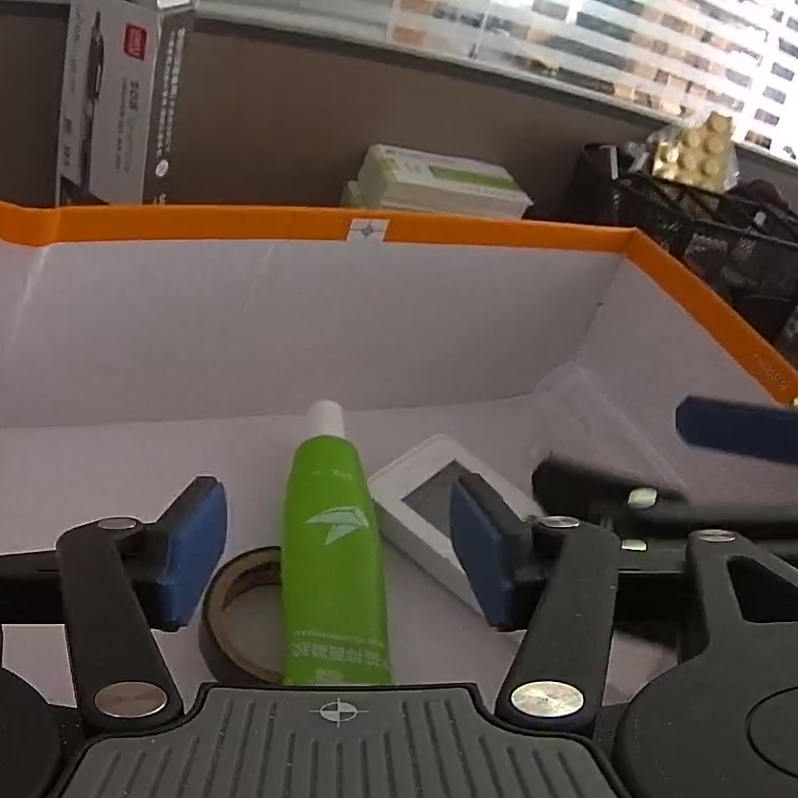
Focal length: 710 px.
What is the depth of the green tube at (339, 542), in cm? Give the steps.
Physical span ~ 3.3 cm
Edge pixels: (281, 544), (380, 542)
Span in the image = sqrt((380 - 281)**2 + (544 - 542)**2) = 99 px
Distance from the camera = focal length * physical span / span in the image = 710 * 3.3 / 99 = 23.7 cm
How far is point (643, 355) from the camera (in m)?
0.316
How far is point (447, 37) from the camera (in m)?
0.408
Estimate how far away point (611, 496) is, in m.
0.182
